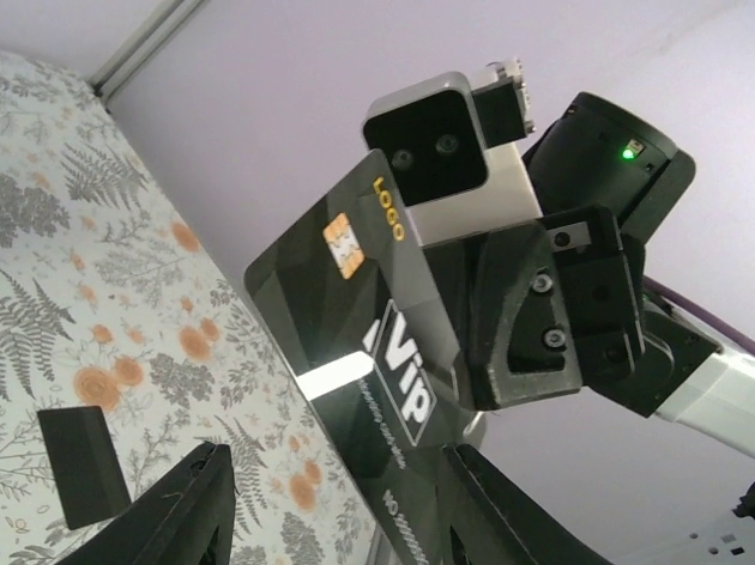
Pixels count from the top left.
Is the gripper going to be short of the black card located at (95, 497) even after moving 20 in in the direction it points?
No
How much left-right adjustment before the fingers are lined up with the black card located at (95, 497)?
Left: 166 mm
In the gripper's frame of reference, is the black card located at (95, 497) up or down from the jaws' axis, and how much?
Down: 212 mm
